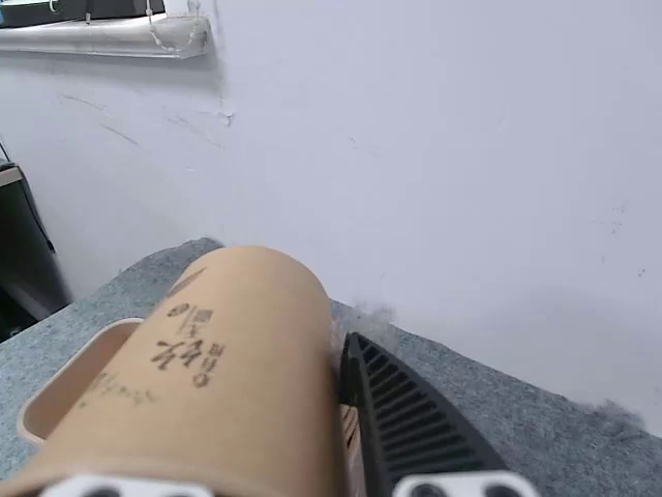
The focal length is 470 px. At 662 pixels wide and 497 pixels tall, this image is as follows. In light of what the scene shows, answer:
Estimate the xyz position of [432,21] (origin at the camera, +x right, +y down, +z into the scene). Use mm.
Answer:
(61, -151, 311)

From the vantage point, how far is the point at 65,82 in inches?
26.45

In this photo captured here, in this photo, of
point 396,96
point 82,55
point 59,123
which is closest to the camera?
point 396,96

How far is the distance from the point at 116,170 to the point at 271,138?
0.358 meters

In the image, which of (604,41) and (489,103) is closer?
(604,41)

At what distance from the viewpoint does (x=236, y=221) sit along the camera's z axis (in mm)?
559

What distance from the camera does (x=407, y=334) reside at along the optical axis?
1.414 feet

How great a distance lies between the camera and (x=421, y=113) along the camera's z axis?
345 mm

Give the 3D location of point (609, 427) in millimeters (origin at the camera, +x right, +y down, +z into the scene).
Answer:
(195, 129, 339)

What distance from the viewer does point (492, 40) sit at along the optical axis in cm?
29.4

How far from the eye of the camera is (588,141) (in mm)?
289

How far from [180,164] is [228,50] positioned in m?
0.188

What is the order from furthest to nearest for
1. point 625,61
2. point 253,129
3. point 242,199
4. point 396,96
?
point 242,199 > point 253,129 > point 396,96 > point 625,61

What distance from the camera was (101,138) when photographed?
0.679 meters

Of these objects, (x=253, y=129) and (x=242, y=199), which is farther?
(x=242, y=199)

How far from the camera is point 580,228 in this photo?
310mm

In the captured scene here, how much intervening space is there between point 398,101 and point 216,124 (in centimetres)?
23.4

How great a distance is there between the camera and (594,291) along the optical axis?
323 mm

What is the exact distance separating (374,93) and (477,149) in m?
0.092

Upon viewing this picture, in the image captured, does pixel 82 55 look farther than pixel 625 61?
Yes

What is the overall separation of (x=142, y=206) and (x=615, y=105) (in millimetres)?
622

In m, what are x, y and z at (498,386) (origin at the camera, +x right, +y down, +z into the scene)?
(0.127, 0.111, 0.376)

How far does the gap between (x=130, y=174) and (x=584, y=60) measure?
600mm
